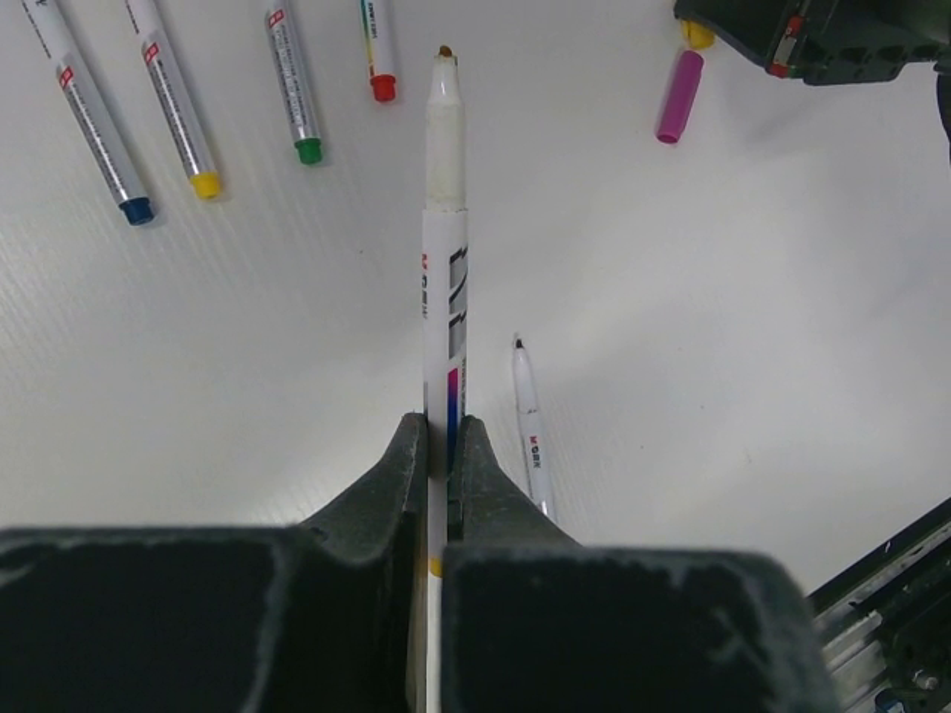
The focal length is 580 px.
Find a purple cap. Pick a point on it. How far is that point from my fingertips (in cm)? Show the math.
Where the fingertips would meet: at (478, 434), depth ~ 14.9 cm
Purple cap: at (688, 70), depth ~ 27.5 cm
Forward = object depth - fingertip depth = 27.5 - 14.9 = 12.6 cm
Right of the fingertips ~ 10.1 cm
Down from the fingertips ~ -15.7 cm
Straight-line distance = sqrt(forward**2 + right**2 + down**2) = sqrt(12.6**2 + 10.1**2 + (-15.7)**2) = 22.5 cm
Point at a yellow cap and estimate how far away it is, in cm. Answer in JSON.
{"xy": [205, 184], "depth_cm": 21.6}
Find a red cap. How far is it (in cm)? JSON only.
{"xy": [384, 82], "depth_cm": 23.4}
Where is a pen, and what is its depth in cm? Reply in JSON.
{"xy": [75, 77], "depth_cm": 20.1}
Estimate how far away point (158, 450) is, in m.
0.223
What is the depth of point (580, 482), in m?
0.283
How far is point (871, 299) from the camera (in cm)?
33.5
